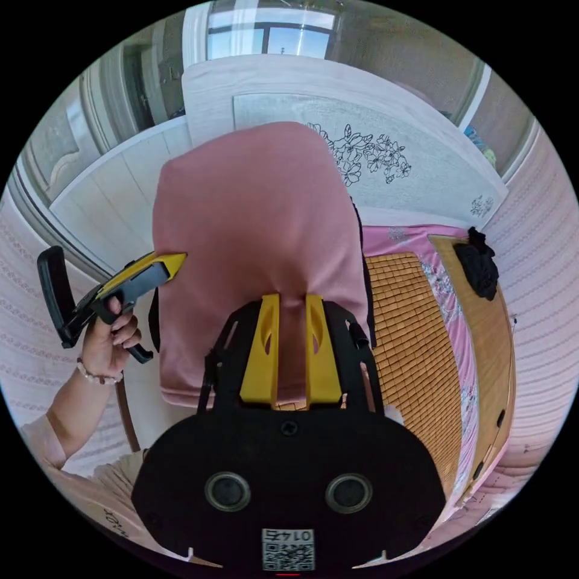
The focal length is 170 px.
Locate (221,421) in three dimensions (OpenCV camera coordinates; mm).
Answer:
(-23, 42, 45)

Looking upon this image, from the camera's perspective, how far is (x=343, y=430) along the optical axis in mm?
42

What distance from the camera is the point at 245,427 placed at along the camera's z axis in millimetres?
43

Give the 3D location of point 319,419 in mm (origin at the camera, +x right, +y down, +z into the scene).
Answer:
(10, 40, 46)

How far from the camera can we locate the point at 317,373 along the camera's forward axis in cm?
6.8

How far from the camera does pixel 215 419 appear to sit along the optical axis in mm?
45

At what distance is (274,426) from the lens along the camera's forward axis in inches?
1.75

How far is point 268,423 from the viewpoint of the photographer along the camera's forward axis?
0.148ft

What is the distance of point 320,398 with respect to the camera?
59 mm

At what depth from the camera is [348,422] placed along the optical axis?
0.04 metres

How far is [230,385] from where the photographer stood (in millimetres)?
62
